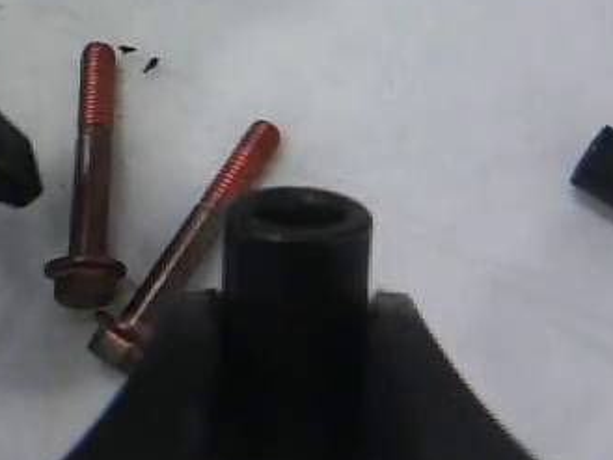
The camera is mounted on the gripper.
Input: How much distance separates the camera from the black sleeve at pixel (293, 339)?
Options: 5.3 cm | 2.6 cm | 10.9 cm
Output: 10.9 cm
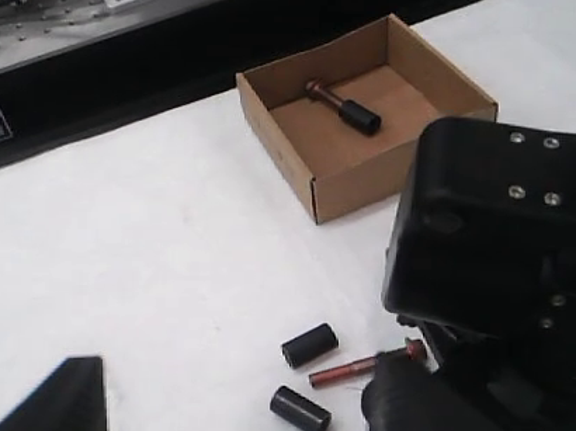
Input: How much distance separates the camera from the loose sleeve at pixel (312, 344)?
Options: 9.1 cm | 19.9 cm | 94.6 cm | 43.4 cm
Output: 43.4 cm
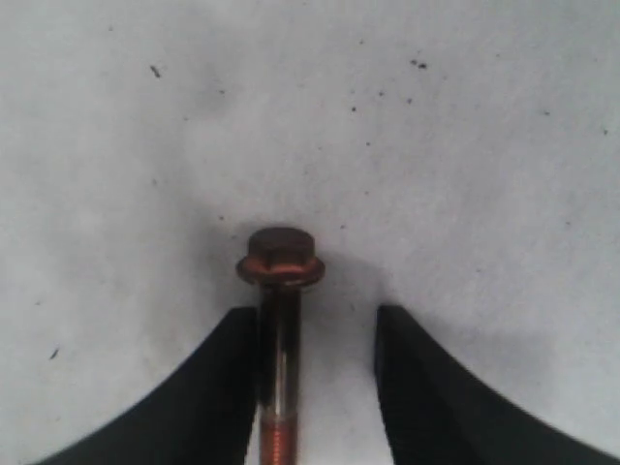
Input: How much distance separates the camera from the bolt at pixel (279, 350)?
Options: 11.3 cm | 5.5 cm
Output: 11.3 cm
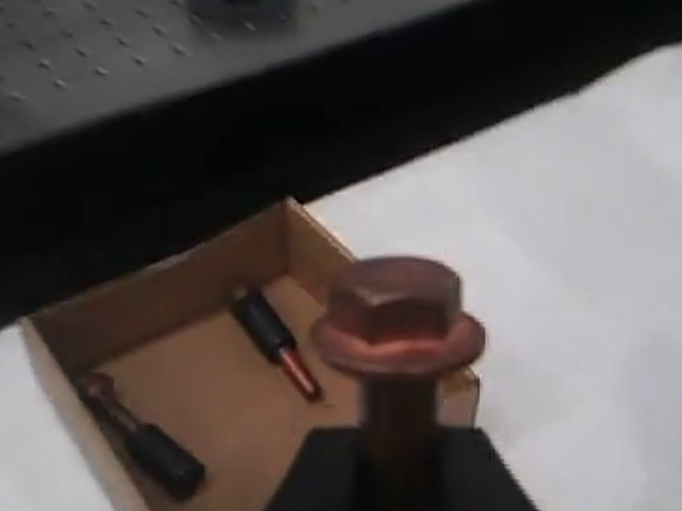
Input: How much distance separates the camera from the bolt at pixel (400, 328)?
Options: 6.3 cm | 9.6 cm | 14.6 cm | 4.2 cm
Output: 9.6 cm
